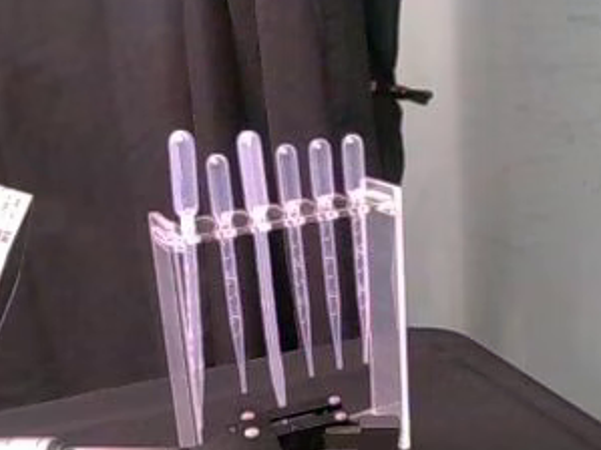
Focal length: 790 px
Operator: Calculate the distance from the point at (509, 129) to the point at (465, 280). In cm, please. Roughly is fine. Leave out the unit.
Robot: 29
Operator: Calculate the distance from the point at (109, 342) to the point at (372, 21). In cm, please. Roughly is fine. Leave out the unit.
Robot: 60
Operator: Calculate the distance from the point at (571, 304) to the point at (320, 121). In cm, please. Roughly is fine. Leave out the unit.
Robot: 43
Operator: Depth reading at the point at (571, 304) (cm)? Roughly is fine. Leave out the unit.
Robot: 104
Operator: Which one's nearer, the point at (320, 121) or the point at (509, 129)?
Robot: point at (320, 121)
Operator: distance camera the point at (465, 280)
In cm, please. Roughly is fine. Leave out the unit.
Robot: 130
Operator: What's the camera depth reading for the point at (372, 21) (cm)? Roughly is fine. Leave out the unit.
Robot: 108
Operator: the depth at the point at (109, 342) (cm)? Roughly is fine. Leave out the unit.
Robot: 117
